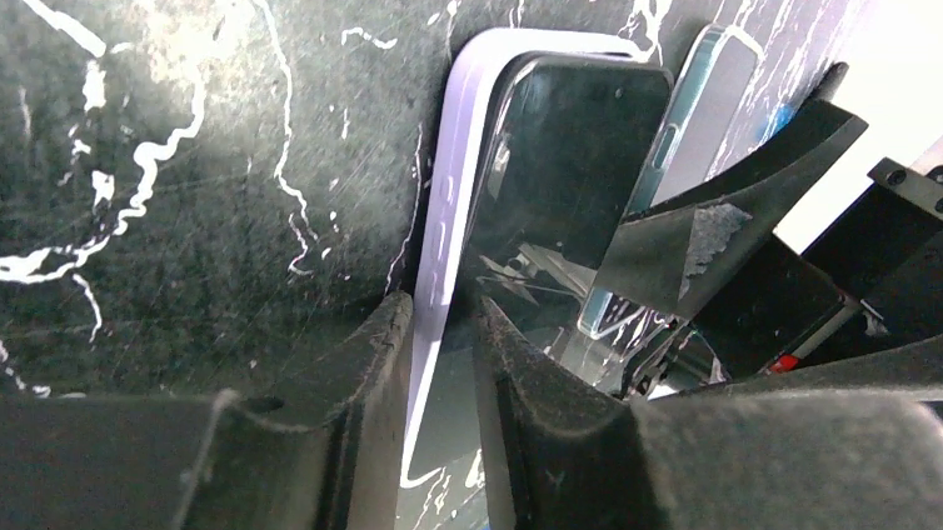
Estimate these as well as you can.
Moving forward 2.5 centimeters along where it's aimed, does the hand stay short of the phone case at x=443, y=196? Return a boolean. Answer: false
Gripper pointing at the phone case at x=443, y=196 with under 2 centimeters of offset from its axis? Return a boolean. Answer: false
